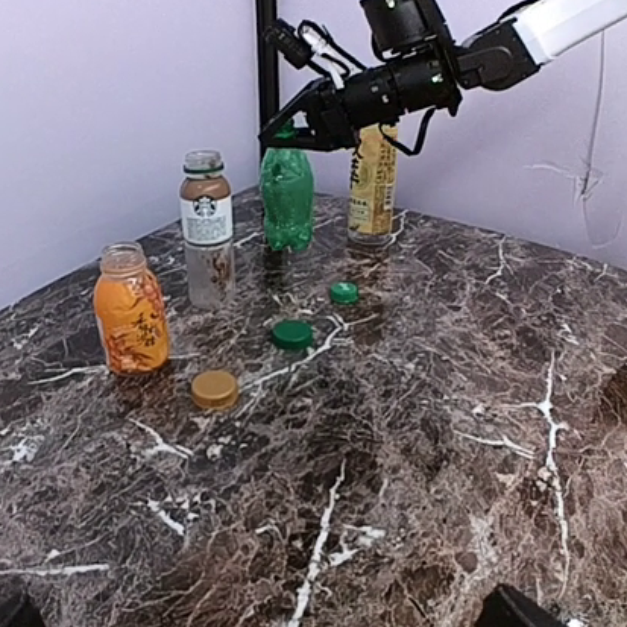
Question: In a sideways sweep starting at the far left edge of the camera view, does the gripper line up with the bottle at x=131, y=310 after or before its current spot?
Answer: before

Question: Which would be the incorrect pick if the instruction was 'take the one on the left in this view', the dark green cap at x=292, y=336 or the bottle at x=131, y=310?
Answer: the dark green cap

